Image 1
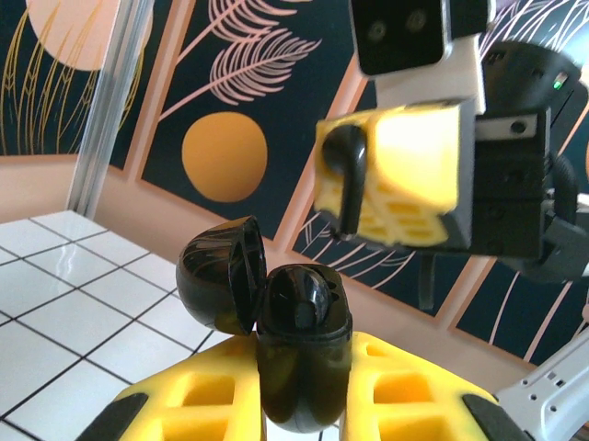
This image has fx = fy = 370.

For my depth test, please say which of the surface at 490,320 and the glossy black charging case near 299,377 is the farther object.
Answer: the surface at 490,320
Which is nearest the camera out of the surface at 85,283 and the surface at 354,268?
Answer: the surface at 85,283
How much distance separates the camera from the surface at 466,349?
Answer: around 0.705 meters
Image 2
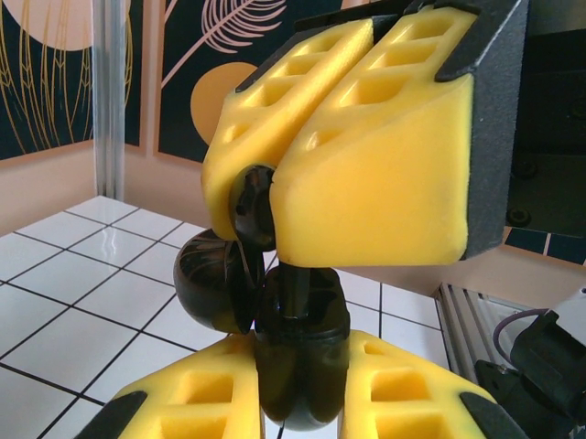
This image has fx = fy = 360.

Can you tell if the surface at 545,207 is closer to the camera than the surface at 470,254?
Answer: no
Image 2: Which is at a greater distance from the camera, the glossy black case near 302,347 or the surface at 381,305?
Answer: the surface at 381,305
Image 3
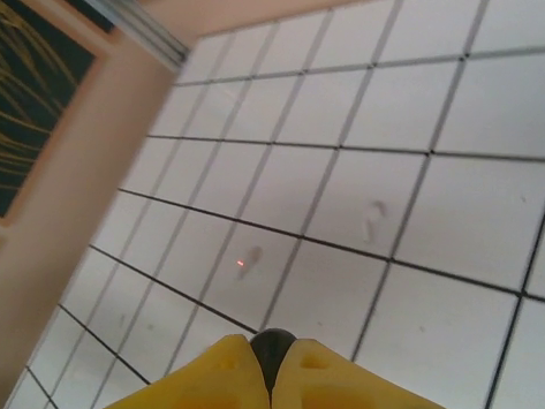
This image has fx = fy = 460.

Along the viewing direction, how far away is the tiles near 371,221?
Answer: around 0.402 meters
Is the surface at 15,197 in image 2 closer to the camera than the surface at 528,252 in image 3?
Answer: no
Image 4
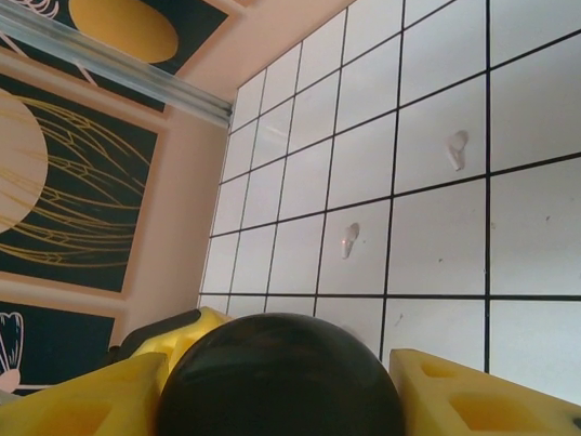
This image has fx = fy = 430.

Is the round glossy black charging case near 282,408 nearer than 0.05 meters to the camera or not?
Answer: no
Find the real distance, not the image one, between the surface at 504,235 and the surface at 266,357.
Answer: around 0.305 meters
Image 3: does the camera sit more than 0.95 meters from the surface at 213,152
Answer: no
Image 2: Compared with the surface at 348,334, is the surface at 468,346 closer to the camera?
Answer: no
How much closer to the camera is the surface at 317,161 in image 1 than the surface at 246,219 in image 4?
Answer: 0.544 meters
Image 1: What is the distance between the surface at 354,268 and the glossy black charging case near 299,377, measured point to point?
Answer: around 0.660 meters
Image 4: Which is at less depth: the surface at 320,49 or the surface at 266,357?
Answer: the surface at 266,357
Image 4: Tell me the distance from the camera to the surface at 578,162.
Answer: around 0.306 meters
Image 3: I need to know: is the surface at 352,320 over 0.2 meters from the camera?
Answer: yes
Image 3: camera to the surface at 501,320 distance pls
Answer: around 0.303 meters
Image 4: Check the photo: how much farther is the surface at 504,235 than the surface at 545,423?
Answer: around 0.270 meters
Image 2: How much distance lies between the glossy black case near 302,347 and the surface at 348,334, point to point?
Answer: around 0.010 meters
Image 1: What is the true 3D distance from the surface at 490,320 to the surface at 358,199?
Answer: around 0.702 meters
